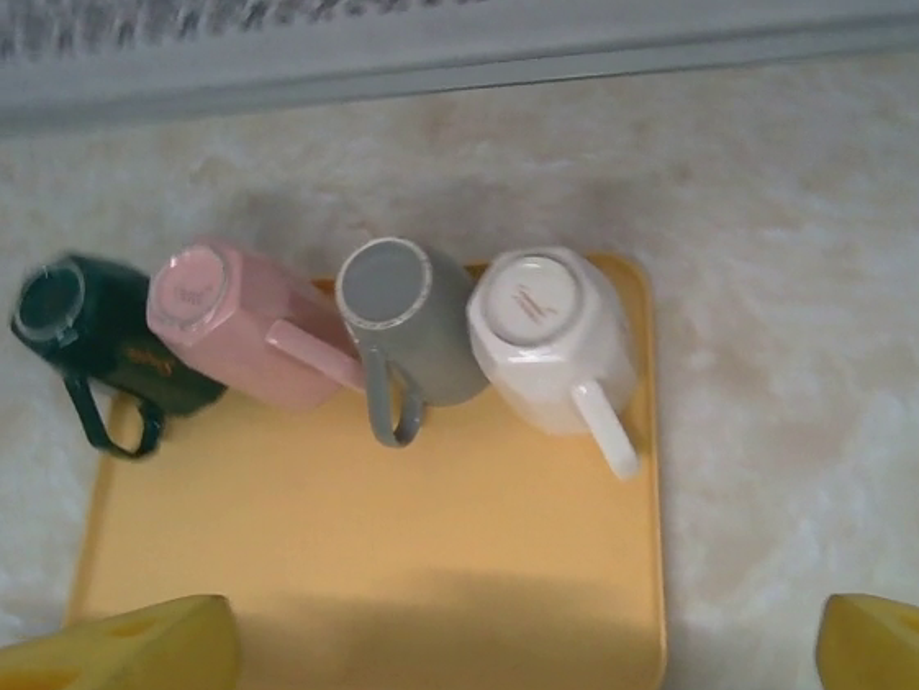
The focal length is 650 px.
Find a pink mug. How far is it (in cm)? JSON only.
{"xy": [246, 320], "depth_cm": 34.1}
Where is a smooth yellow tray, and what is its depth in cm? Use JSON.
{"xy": [470, 569], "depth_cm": 37.7}
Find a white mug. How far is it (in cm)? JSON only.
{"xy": [551, 343], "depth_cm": 28.8}
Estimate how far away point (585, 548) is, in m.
0.37
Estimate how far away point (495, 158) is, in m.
0.46
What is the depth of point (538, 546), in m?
0.37
